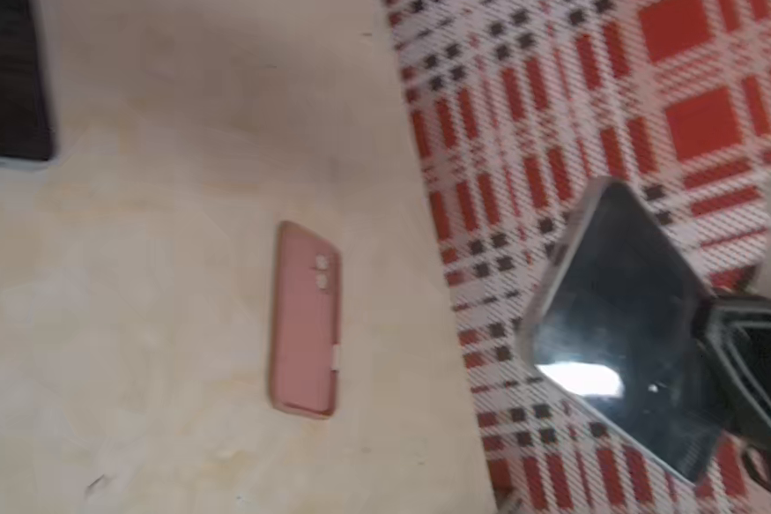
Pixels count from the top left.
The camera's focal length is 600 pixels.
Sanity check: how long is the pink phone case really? I make the pink phone case about 6 inches.
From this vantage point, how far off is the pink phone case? The camera is 21 inches from the pink phone case.
